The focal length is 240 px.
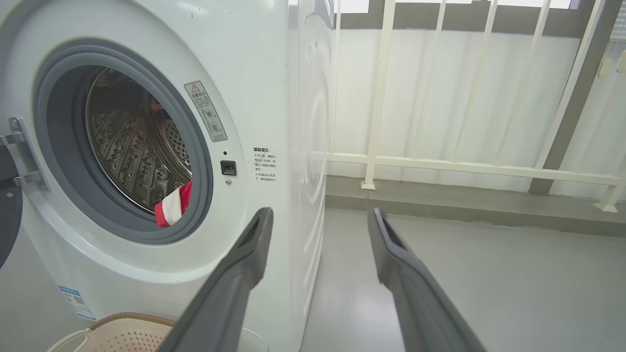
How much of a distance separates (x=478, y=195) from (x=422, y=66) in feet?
2.436

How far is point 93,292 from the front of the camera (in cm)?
54.8

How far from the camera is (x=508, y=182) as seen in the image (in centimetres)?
132.0

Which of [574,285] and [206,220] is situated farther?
[574,285]

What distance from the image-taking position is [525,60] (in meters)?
1.032

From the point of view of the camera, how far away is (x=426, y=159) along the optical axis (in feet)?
4.267

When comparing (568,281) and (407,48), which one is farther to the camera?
(407,48)

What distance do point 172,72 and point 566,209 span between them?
5.561 ft

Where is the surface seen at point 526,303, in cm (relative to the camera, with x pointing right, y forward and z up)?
(68.5, 72.9, -34.8)

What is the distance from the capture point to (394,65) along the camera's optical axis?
3.835 feet

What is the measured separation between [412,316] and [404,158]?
1.305 meters

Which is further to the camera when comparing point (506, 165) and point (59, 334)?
point (506, 165)

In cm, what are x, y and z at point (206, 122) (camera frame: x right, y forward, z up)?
(-15.1, 34.3, 10.4)

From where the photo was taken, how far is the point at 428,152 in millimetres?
1289

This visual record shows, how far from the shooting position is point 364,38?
1.150 meters

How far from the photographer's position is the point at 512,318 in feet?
2.238

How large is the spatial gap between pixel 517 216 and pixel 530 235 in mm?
100

